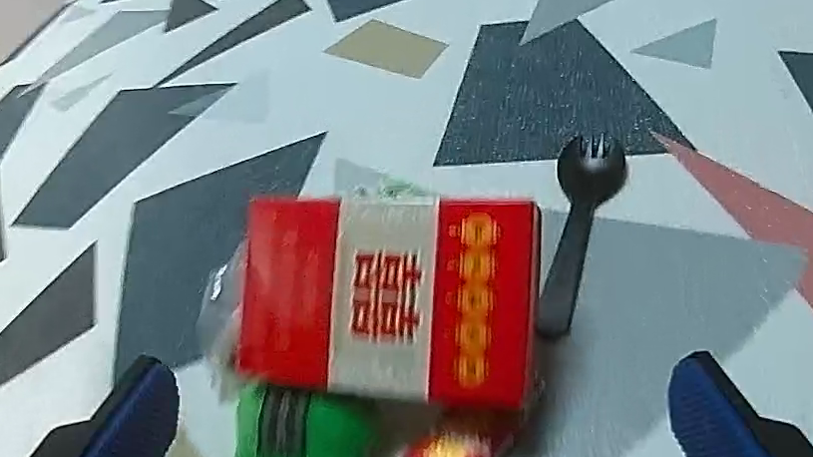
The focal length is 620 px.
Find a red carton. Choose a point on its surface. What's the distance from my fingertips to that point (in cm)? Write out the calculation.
Where the fingertips would meet: at (430, 360), depth ≈ 12.9 cm
Red carton: at (361, 297), depth ≈ 17.0 cm
Forward = object depth - fingertip depth = 17.0 - 12.9 = 4.1 cm
Right of the fingertips ≈ -1.9 cm
Down from the fingertips ≈ -0.7 cm
Distance = √(forward² + right² + down²) = √(4.1² + (-1.9)² + (-0.7)²) = 4.6 cm
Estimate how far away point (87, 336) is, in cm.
24.1
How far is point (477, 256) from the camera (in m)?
0.16
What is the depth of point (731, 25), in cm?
32.8
